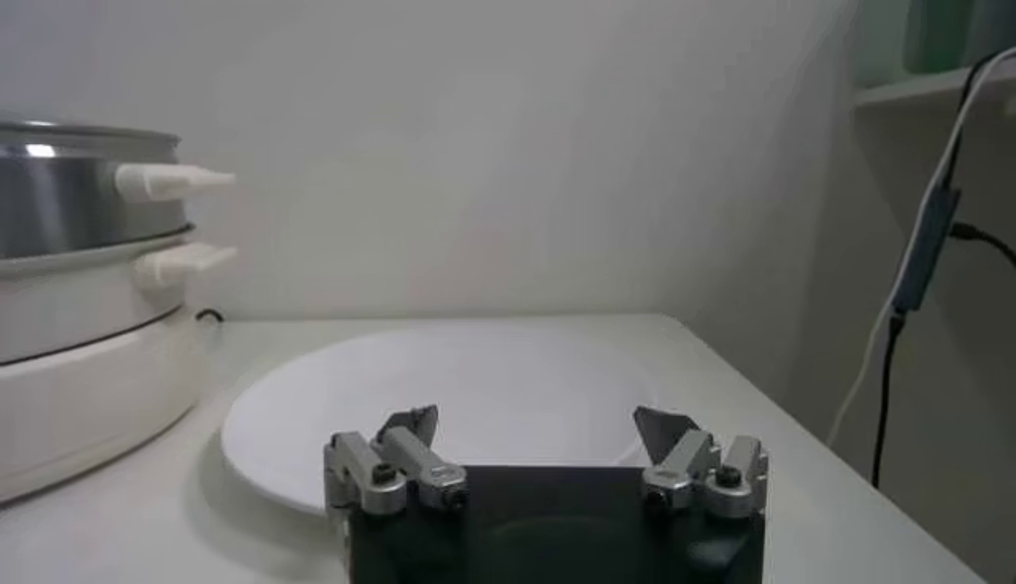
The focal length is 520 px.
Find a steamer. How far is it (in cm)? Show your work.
Location: (80, 319)
Opposite edges: (117, 129), (117, 456)
Size in the image = 456 - 129 = 327 px
Real size ≈ 21.7 cm
Depth = focal length · real size / size in the image = 520 · 21.7 / 327 = 34.5 cm
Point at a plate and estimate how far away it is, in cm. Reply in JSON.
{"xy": [478, 397], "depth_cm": 45.1}
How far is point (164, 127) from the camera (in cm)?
63.4
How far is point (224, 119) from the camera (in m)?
0.635
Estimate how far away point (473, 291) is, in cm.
68.9
